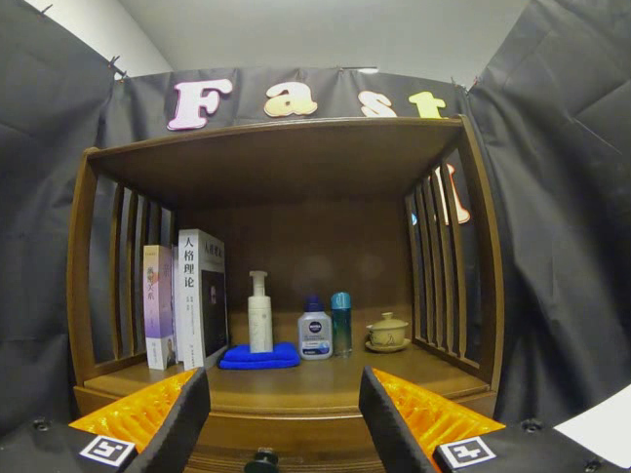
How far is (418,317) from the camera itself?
0.64 m

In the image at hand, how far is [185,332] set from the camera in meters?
0.45

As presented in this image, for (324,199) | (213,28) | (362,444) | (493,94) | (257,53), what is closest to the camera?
(362,444)

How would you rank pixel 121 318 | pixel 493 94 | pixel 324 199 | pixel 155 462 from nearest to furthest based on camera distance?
pixel 155 462
pixel 121 318
pixel 324 199
pixel 493 94

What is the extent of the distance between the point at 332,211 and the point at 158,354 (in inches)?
19.25

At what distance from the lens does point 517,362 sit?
0.91m

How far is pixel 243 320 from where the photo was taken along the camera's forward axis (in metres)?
0.65

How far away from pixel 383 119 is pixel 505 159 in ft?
3.84

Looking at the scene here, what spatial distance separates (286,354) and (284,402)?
16.7 cm

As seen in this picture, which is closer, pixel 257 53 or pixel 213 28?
pixel 213 28

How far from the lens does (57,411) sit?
0.54 metres

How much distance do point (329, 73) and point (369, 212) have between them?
1228 millimetres

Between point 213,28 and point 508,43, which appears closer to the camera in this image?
point 508,43

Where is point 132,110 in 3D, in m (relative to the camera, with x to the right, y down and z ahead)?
(-0.864, -0.705, 1.238)

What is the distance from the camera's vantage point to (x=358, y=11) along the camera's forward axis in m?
1.90

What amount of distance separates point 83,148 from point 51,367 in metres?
0.92

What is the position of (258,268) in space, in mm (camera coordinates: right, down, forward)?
(-122, 80, 681)

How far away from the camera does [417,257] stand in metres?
0.66

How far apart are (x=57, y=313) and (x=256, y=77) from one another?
5.060 ft

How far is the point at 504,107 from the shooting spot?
127.4 cm

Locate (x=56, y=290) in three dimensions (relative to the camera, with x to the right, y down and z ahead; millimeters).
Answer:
(-774, 179, 712)

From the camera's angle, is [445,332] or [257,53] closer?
[445,332]

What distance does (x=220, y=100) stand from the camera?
4.706 feet
